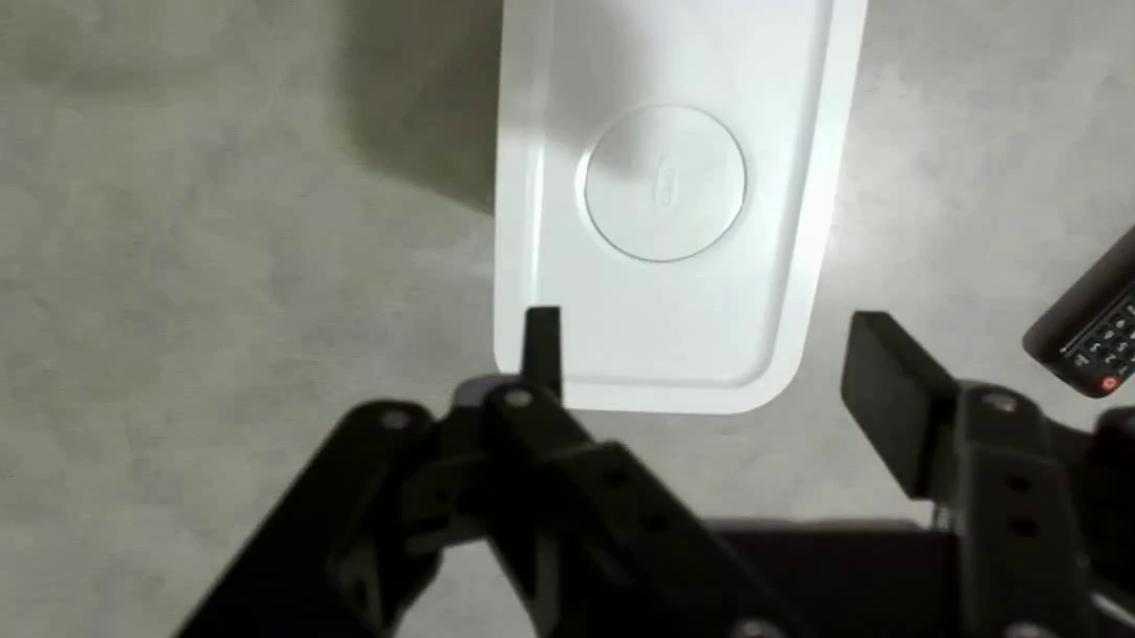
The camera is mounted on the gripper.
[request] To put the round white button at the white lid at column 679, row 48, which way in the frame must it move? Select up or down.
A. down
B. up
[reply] B.
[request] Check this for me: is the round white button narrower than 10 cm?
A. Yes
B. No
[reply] A.
